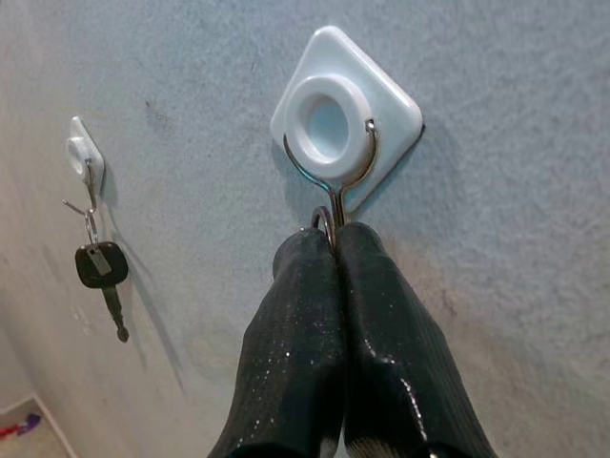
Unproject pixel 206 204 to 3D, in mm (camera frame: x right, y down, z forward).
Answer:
(-48, -6, 186)

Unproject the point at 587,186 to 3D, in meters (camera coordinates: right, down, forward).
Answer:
(0.060, -0.006, 0.080)

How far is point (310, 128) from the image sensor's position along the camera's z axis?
119 millimetres

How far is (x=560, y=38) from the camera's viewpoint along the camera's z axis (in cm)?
7.5

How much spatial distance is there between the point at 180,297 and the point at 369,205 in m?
0.168

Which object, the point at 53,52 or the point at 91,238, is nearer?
the point at 53,52

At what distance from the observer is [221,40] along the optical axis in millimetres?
142

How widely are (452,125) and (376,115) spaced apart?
20 mm

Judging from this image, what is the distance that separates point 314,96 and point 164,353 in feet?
0.850

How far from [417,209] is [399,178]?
0.034 feet

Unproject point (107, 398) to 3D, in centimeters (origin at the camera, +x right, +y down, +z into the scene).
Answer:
(-26.6, 24.5, 50.9)

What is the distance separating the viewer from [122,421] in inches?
19.33

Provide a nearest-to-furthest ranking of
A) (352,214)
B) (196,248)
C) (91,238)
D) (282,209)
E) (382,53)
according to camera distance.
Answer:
1. (382,53)
2. (352,214)
3. (282,209)
4. (196,248)
5. (91,238)

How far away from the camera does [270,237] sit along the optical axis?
16.0 cm

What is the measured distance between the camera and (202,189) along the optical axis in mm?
184

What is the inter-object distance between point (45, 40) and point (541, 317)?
1.060ft

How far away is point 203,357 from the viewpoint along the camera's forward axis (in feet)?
0.816

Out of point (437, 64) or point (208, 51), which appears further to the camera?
point (208, 51)

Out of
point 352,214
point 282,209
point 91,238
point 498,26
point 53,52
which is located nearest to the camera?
point 498,26

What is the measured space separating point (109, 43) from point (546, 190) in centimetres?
21.4

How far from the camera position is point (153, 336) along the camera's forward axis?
301 mm

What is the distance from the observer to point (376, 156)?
0.108m

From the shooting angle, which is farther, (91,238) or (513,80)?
(91,238)
